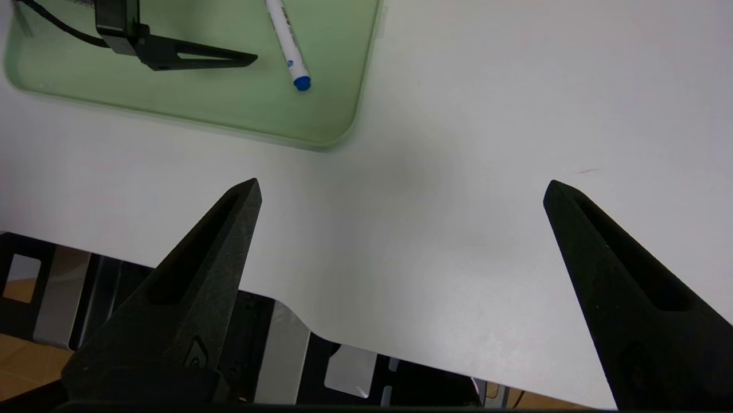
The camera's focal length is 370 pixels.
The point at 647,349 lies at roughly 7.1 cm from the camera.
In the real scene, the point at 428,330 and the point at 17,352 are separated by 146.0 cm, point to point.
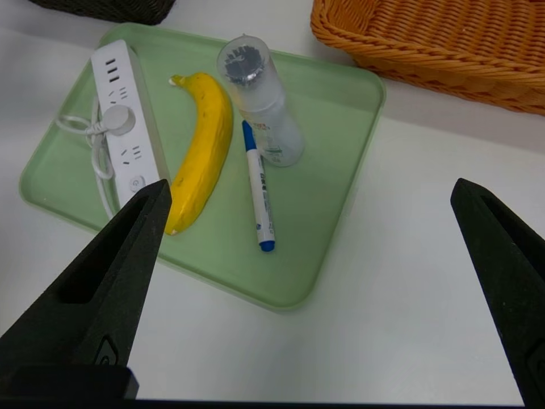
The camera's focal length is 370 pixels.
The point at 209,209 lies at roughly 39.2 cm from the camera.
In the real scene, the point at 209,209 and the point at 326,205 are separated by 12.3 cm, point to point.
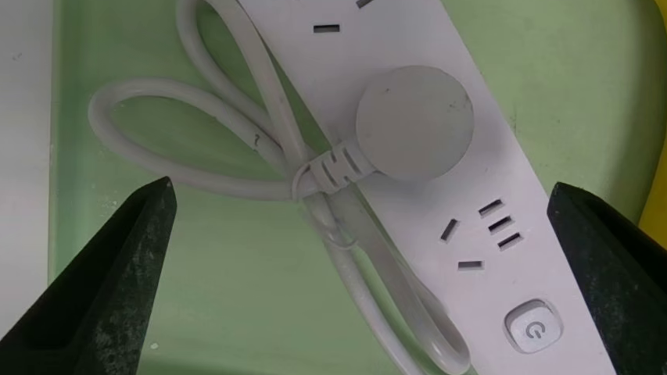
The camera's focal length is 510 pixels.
The point at 128,219 lies at roughly 10.1 cm from the camera.
In the real scene, the point at 438,83 and the point at 355,51 are separated by 2.7 cm, point to point.
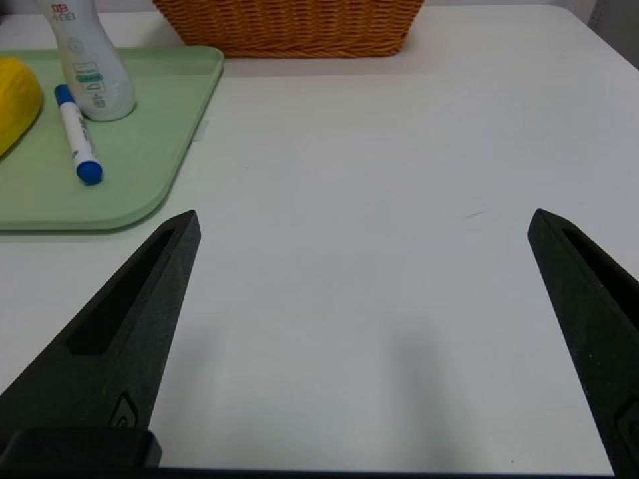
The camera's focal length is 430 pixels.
The point at 132,49 lies at roughly 44.6 cm from the camera.
In the real scene, the point at 100,128 and the point at 0,372 are separated by 21.8 cm, point to point.
